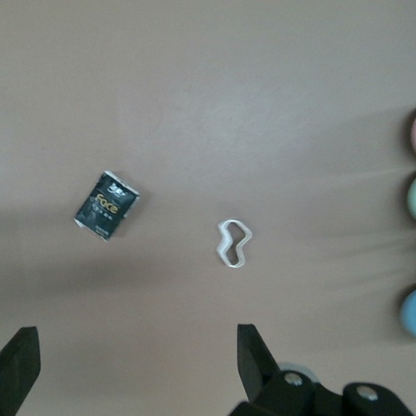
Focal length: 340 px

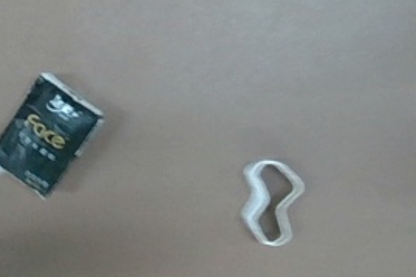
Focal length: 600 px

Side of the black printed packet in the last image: left.
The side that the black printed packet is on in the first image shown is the left.
